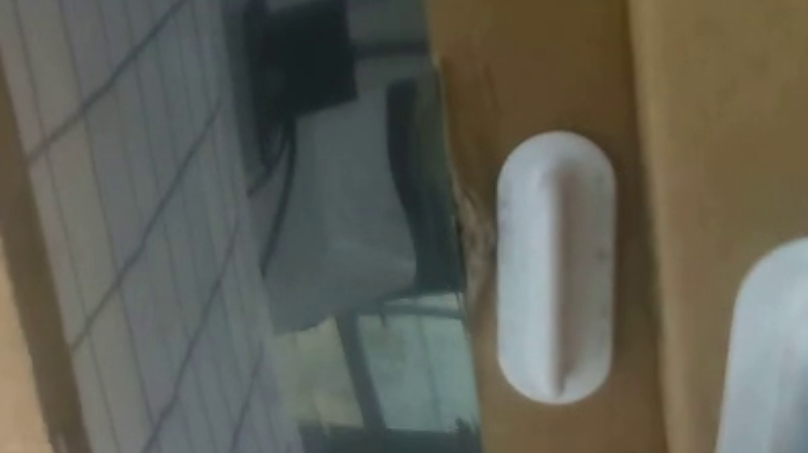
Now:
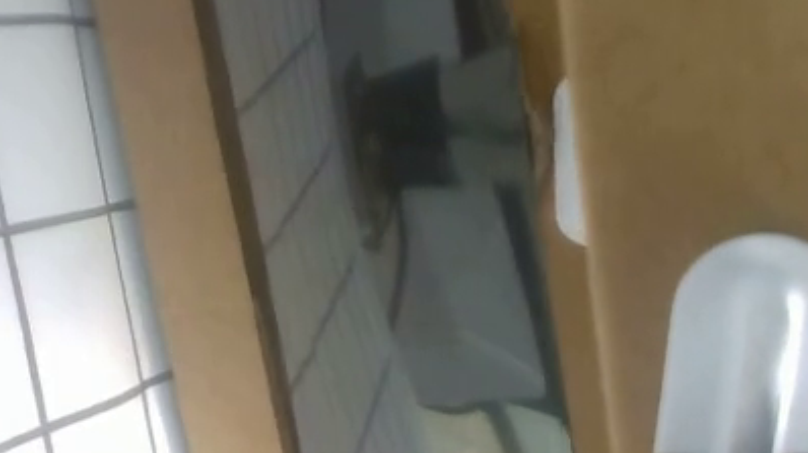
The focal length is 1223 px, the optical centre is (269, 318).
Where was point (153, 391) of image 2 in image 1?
out of view
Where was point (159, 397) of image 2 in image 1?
out of view
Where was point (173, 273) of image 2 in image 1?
out of view
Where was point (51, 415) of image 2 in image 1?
out of view
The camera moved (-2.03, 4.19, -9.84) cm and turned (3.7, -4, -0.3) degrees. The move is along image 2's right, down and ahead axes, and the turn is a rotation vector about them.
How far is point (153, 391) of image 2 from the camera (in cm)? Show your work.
Same point in image 1: out of view, so can't triangulate
Estimated depth ≈ 33.5 cm
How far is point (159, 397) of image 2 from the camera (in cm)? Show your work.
Same point in image 1: out of view, so can't triangulate
Estimated depth ≈ 33.7 cm
